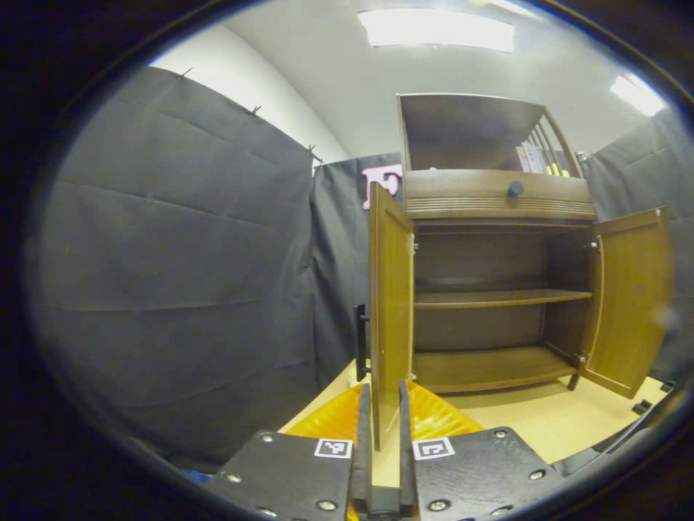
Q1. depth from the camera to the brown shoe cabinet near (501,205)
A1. Its depth is about 19.4 inches.

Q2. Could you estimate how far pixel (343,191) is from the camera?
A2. It's roughly 60.1 inches from the lens.

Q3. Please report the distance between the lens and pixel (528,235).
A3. 29.5 inches.

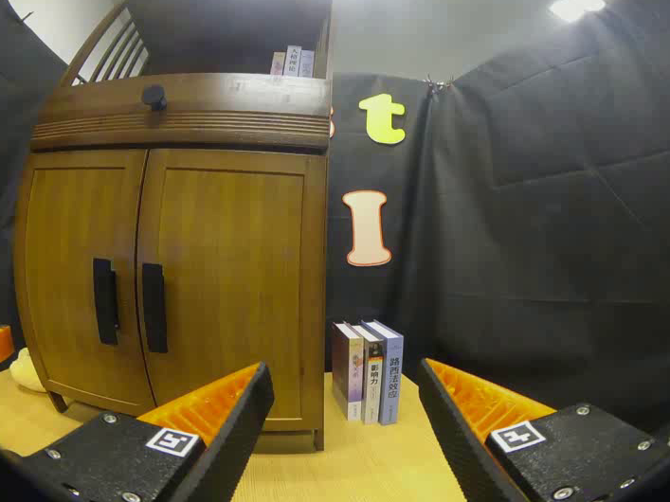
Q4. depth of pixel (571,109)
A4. Its depth is about 19.7 inches.

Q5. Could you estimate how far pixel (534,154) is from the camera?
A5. It's roughly 24.3 inches from the lens.

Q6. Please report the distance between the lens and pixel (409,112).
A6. 40.9 inches.

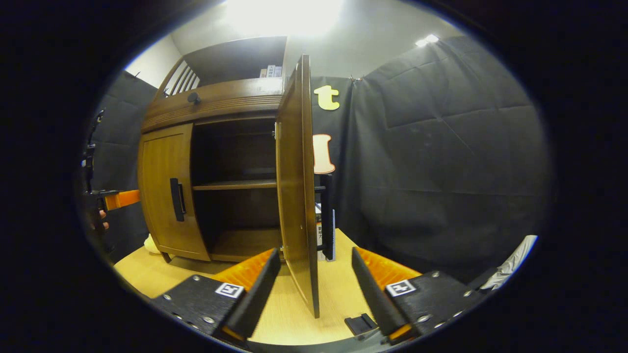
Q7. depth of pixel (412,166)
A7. Its depth is about 22.5 inches.

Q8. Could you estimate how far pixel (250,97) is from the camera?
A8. It's roughly 13.0 inches from the lens.

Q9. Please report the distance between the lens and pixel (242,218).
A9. 24.5 inches.

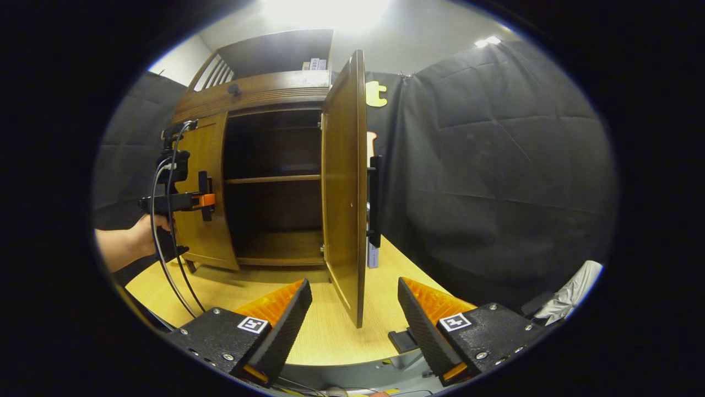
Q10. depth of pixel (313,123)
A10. Its depth is about 19.8 inches.

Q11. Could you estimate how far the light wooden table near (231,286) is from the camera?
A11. It's roughly 14.8 inches from the lens.

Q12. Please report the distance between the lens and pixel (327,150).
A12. 13.1 inches.

